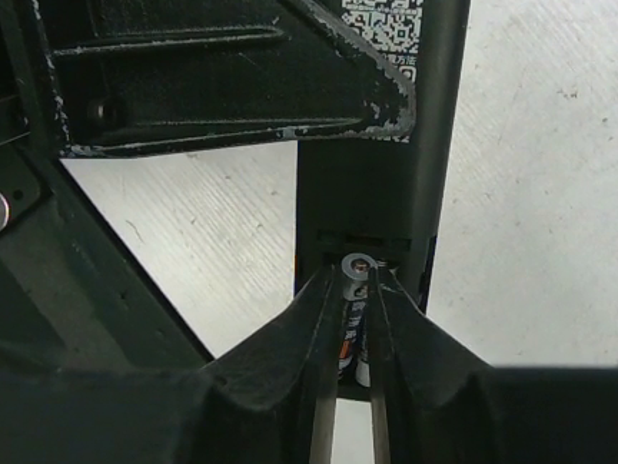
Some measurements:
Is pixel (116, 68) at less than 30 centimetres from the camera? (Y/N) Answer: Y.
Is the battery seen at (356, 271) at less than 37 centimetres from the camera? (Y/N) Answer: Y.
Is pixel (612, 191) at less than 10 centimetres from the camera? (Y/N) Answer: N.
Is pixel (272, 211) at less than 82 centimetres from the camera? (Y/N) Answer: Y.
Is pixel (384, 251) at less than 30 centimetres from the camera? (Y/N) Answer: Y.
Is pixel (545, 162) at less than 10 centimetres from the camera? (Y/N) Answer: N.
